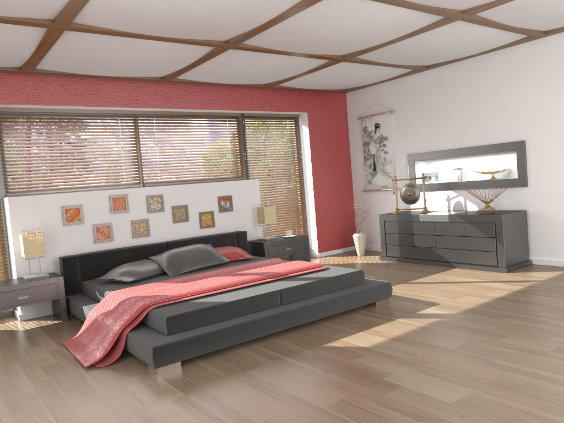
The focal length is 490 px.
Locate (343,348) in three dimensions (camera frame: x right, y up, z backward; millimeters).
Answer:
(409, -904, -3228)

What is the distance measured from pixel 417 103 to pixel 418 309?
338 centimetres

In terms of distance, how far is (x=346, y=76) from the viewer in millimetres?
5841

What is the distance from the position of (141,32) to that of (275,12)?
1050 mm

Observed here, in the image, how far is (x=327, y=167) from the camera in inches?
285

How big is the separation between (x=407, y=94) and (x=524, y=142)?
5.71ft

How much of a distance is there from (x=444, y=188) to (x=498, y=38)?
2.01m

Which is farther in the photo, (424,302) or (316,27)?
(424,302)

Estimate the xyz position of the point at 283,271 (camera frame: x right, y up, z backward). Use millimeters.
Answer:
(12, -520, -4249)

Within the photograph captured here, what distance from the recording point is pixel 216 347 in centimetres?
323

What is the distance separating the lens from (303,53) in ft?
15.6

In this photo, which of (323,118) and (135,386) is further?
(323,118)

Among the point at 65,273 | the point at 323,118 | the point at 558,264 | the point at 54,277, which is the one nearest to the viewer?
the point at 54,277

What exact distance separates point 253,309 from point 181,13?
2.13 meters

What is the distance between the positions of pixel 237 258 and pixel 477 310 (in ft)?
8.19

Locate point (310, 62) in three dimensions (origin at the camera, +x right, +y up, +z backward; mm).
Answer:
(300, 1576, -5167)

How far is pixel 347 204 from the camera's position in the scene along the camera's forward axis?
7479 mm

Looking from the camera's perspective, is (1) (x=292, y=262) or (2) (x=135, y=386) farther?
(1) (x=292, y=262)

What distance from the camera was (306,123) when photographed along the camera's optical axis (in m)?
7.04

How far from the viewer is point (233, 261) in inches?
208

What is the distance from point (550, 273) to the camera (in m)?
4.90

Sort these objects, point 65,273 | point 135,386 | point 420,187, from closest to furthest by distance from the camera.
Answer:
point 135,386
point 65,273
point 420,187

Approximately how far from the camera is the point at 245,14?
3.47m
